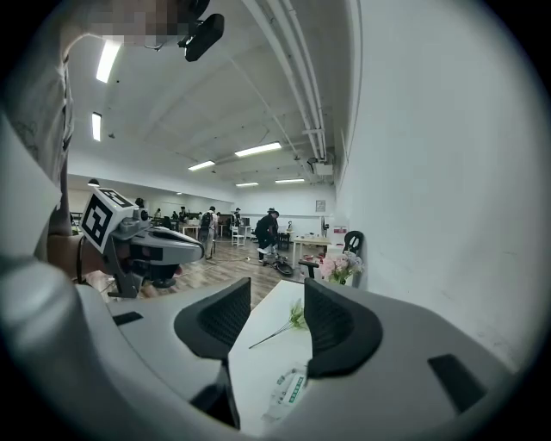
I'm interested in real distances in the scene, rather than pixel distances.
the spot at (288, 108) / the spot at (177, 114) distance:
2.61m
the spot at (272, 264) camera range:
3.27m
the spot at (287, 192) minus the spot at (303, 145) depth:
1.98m
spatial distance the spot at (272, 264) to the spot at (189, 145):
4.51m
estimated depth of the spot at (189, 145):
3.48m
